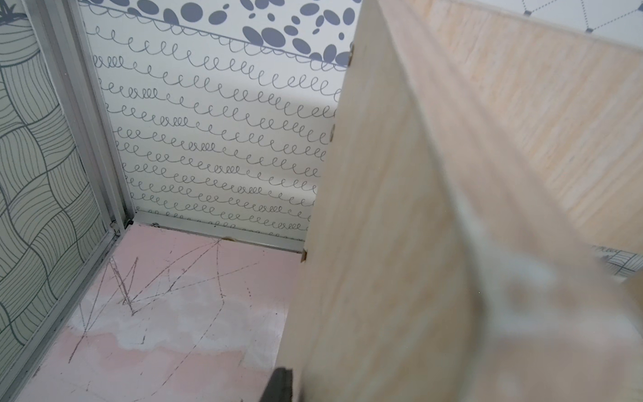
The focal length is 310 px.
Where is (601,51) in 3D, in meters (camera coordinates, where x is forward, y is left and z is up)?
(0.102, -0.092, 0.046)

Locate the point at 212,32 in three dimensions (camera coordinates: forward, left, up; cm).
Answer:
(33.3, 11.7, 16.9)

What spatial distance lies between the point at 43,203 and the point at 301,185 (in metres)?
0.310

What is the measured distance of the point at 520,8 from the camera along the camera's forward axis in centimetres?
30.9

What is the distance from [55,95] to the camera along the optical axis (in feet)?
1.143

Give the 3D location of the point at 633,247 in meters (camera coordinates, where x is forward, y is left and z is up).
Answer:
(0.169, -0.173, -0.024)

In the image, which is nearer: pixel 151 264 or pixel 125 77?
pixel 125 77

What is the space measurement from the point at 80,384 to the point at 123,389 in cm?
4.2

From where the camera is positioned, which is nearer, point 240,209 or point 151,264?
point 151,264

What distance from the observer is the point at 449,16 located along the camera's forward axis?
10.1cm

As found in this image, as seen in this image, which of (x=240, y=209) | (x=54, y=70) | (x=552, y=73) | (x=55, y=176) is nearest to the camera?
(x=552, y=73)

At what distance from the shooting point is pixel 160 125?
1.323 feet

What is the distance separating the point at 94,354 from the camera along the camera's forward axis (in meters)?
0.324

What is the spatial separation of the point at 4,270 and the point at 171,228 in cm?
18.8

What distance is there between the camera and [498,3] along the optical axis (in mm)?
308

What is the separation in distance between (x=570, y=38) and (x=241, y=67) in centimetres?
32.1

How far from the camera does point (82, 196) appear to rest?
0.418 m

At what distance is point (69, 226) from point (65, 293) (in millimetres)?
86

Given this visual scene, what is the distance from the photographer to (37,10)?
0.304 m

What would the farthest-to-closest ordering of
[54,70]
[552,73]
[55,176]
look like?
[55,176] > [54,70] > [552,73]

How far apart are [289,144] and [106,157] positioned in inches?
9.87

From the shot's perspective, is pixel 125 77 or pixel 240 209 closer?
pixel 125 77

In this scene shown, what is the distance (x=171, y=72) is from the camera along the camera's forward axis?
0.362m
